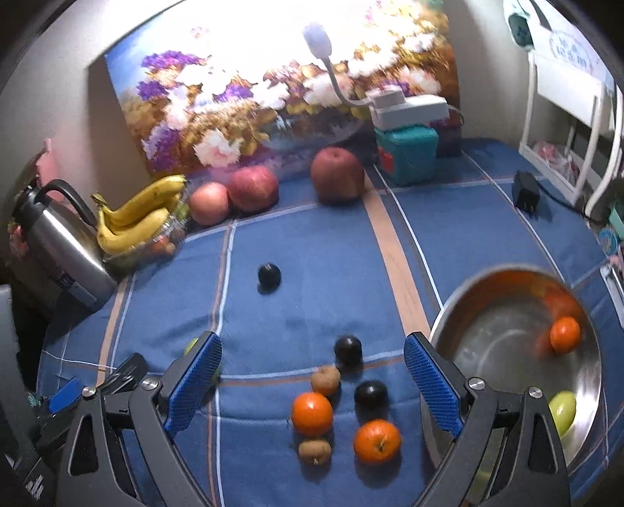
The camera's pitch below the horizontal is 49 degrees.
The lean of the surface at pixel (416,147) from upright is 1 degree.
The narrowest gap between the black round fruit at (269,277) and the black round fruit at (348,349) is 10.0 centimetres.
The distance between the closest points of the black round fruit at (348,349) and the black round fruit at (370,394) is 2.2 centimetres.
